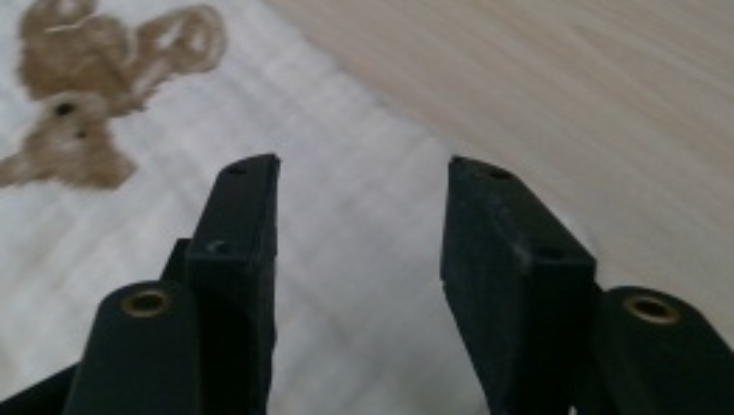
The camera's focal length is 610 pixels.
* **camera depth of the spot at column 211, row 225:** 7.7 centimetres
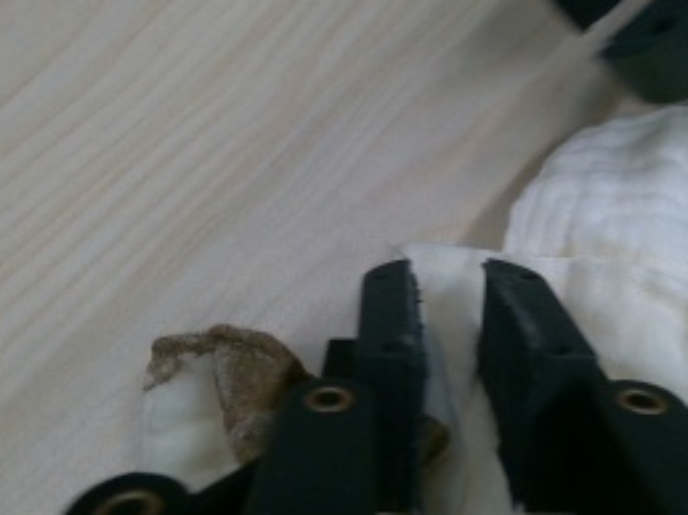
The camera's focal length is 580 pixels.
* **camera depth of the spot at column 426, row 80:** 16.1 centimetres
